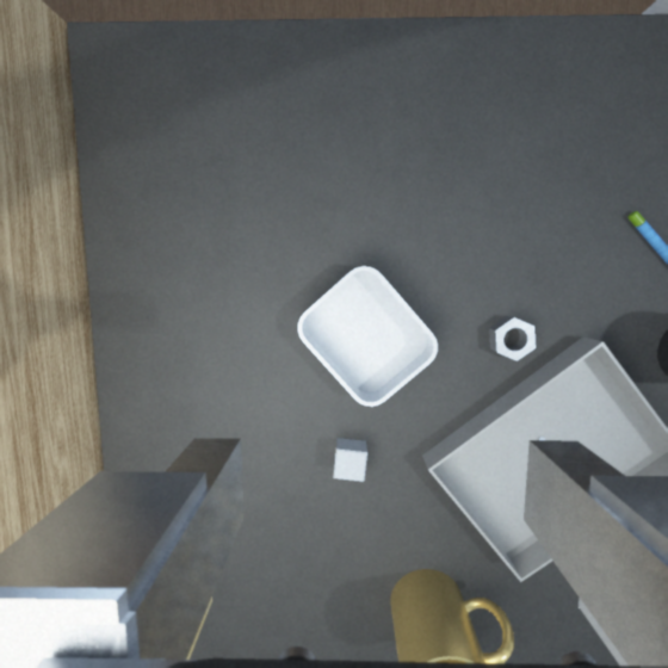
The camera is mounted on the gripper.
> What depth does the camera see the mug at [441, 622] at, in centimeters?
About 40.9 centimeters.
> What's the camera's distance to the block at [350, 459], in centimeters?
About 43.2 centimeters.
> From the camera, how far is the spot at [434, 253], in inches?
About 17.0 inches.
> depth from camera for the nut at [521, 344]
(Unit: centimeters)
About 43.1 centimeters.
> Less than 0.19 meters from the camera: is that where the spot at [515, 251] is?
Nope.
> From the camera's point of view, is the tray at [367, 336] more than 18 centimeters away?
Yep.
